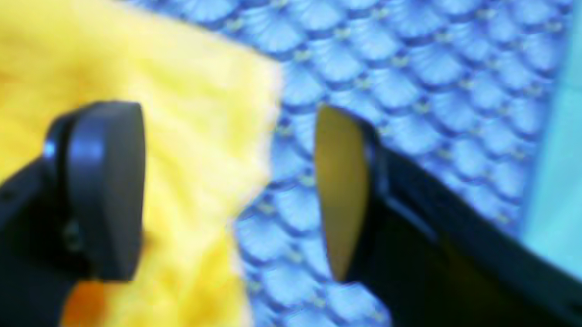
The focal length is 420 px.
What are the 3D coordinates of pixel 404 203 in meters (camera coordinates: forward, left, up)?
(0.083, -0.021, -0.008)

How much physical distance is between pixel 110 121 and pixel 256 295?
15.0 centimetres

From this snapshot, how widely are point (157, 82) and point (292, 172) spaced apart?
85mm

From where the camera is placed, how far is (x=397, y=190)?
8.4cm

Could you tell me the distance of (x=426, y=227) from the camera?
0.077 metres

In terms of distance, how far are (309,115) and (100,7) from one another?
11.2 centimetres

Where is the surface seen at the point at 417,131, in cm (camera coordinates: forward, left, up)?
(25.2, -6.9, 1.8)

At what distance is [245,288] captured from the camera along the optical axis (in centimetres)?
20.8

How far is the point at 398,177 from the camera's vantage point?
0.087m

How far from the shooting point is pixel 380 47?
9.39 inches

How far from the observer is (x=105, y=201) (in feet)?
0.262

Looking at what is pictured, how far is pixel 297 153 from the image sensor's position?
0.721ft

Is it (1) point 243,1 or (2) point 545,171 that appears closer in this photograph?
(1) point 243,1

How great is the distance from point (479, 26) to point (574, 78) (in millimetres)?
92

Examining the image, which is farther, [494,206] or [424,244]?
[494,206]

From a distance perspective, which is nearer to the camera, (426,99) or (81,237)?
(81,237)

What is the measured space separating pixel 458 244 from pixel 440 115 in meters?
0.200

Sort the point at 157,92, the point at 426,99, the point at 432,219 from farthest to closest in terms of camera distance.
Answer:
the point at 426,99 > the point at 157,92 > the point at 432,219

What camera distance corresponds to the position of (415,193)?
8.3cm

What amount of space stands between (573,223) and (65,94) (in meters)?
0.336

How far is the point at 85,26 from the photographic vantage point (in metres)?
0.148

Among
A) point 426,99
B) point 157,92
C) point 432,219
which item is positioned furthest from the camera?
point 426,99

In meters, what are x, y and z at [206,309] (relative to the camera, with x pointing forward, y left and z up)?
(0.192, 0.040, -0.068)
